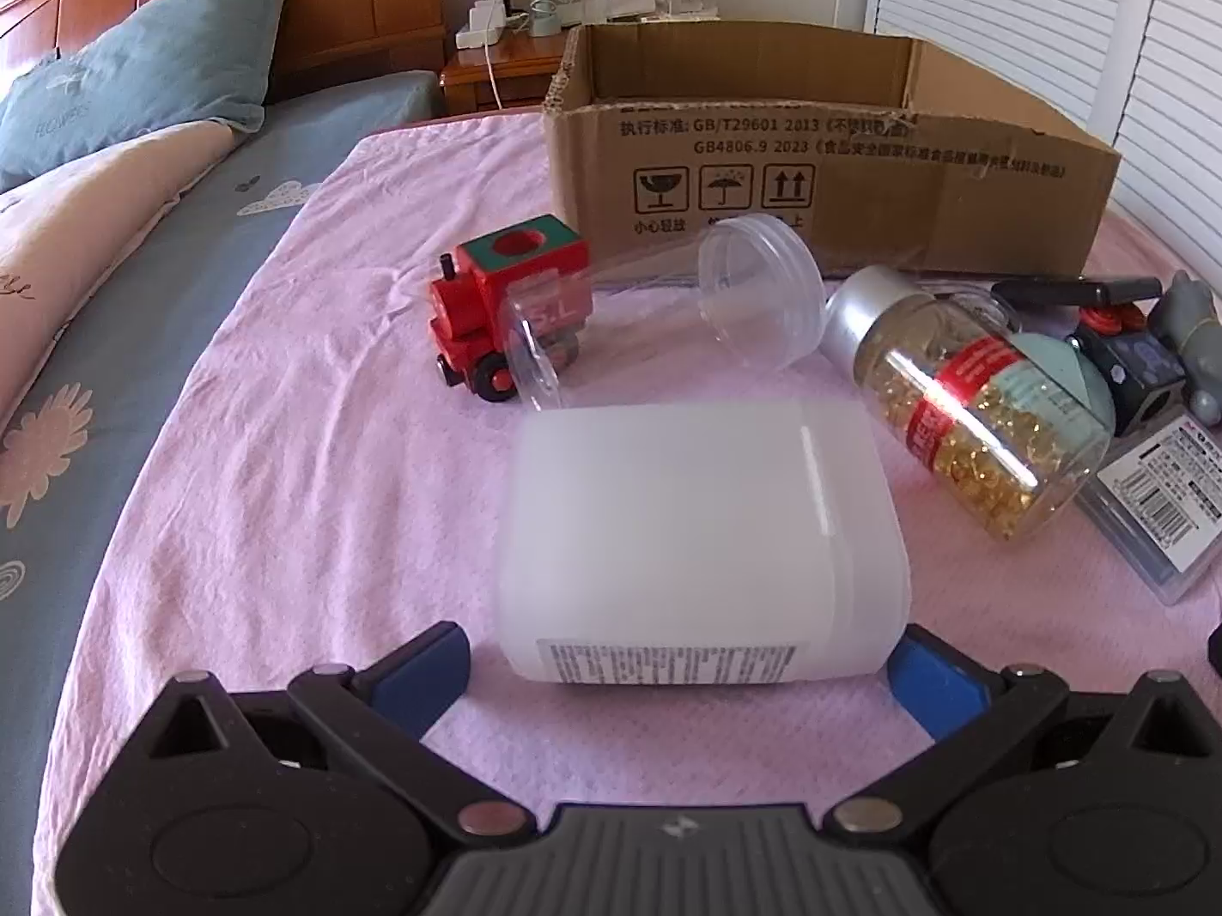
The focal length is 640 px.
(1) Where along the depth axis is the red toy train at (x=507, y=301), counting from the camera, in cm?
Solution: 16.9
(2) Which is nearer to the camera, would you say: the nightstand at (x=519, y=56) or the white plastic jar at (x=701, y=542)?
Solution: white plastic jar
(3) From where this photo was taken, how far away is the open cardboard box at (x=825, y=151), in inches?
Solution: 8.2
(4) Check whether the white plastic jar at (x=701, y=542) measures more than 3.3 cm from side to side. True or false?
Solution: True.
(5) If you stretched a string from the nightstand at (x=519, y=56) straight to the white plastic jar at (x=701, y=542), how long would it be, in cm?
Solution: 93.8
